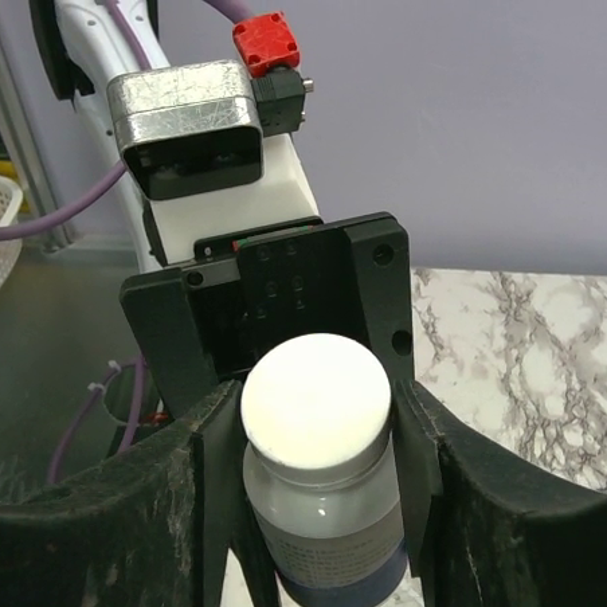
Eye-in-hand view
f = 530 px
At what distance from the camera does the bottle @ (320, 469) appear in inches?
4.9
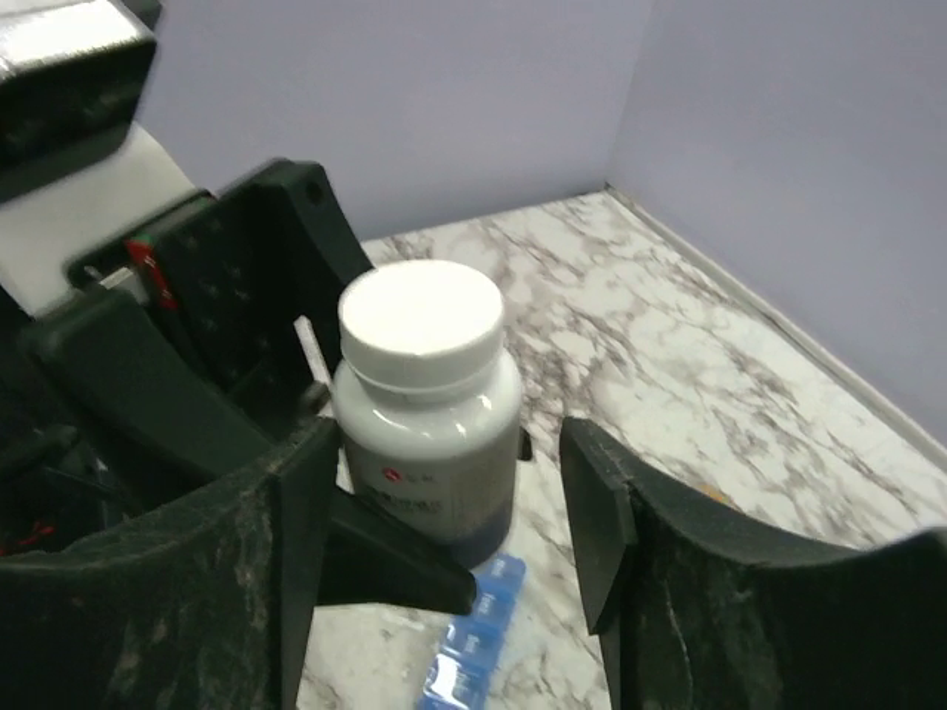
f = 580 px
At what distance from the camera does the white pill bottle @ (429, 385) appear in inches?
5.1
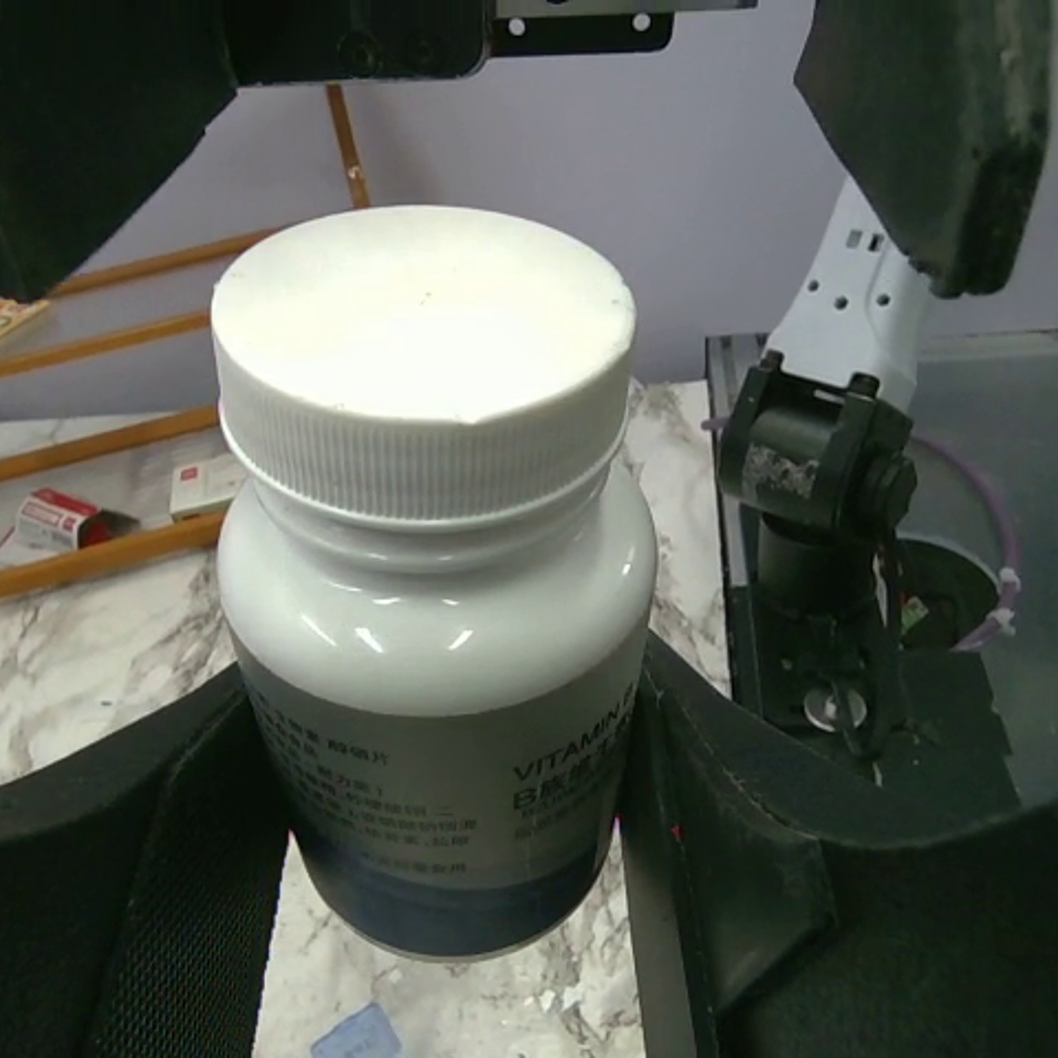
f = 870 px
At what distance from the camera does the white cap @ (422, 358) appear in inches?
2.8
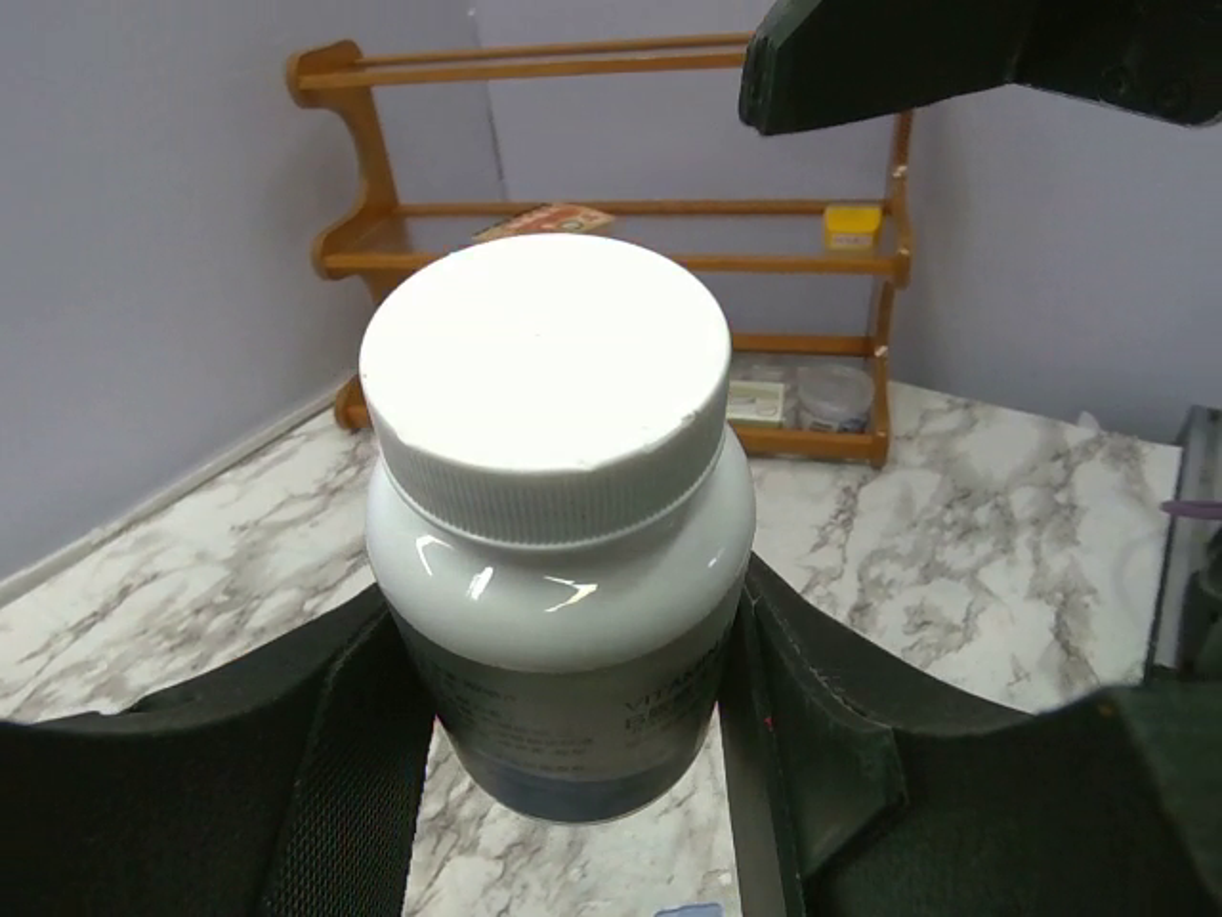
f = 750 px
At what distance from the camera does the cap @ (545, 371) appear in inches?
2.9
